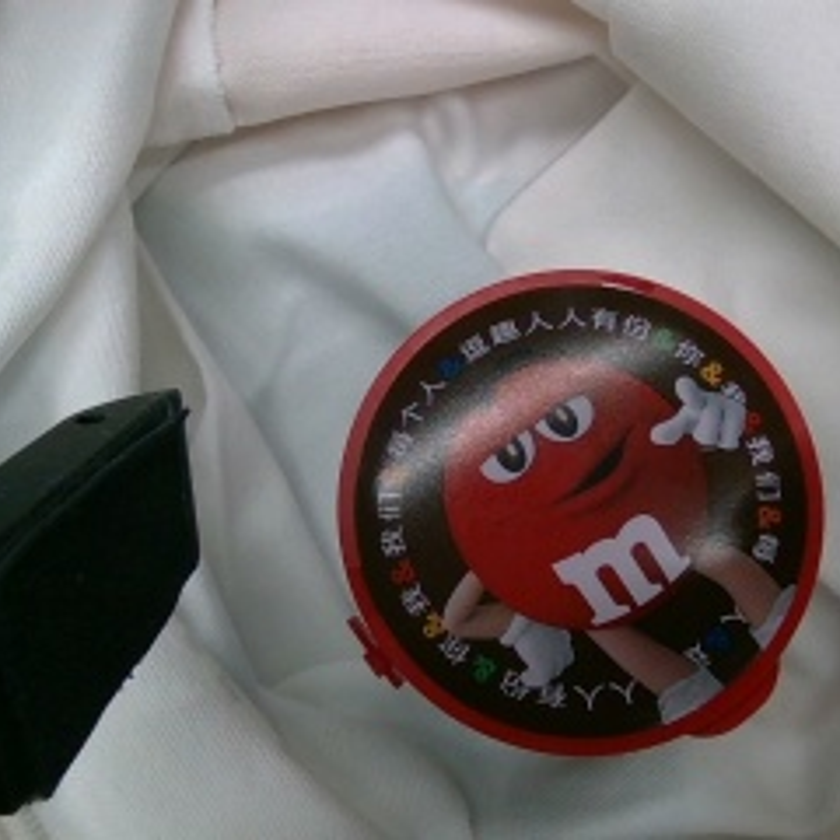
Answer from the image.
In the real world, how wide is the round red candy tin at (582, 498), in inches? 2.5 in
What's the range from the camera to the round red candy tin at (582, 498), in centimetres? 9.8 cm
